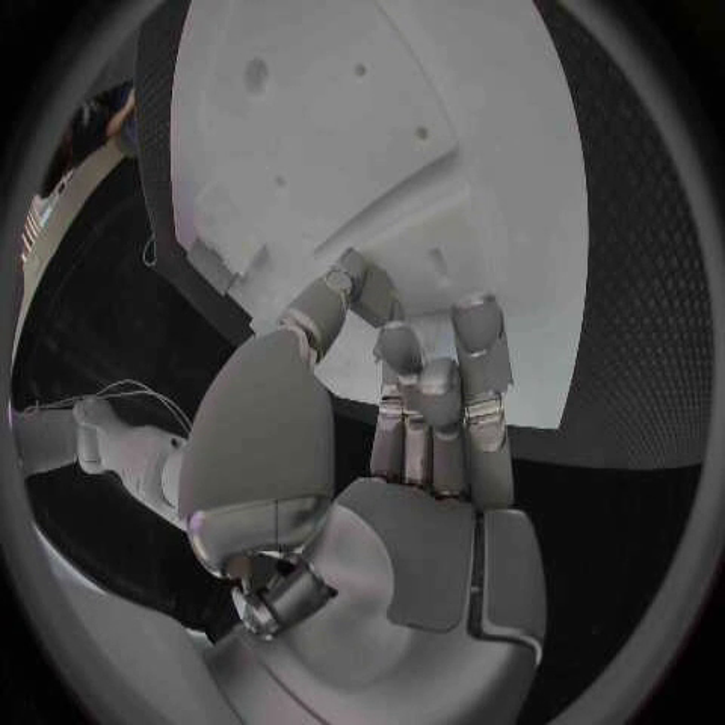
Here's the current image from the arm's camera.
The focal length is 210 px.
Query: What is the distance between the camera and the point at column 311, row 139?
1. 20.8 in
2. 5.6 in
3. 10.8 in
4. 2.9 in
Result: 4
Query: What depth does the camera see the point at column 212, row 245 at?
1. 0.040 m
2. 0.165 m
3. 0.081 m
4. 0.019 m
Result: 2
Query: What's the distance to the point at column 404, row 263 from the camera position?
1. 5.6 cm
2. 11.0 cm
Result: 2
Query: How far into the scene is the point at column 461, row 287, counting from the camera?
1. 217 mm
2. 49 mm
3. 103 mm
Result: 3
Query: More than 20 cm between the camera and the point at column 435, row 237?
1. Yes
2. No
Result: 2
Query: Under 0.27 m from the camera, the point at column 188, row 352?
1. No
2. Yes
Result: 1
